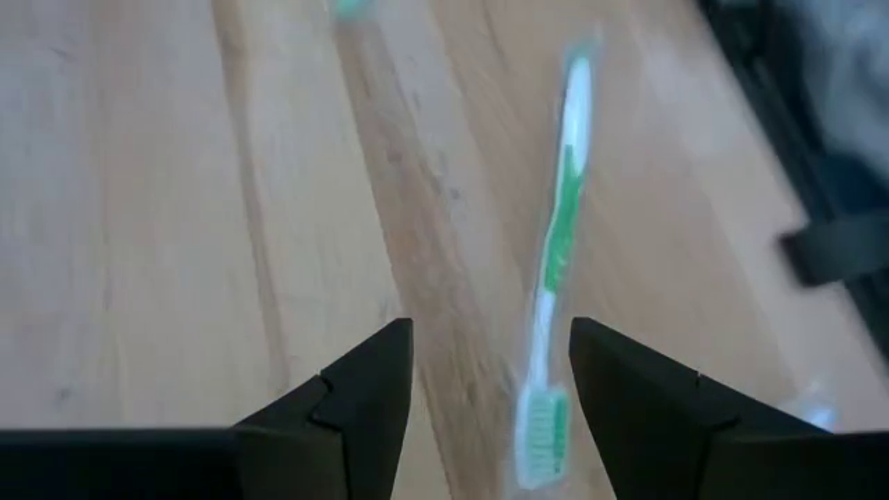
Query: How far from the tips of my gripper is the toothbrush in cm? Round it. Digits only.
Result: 6
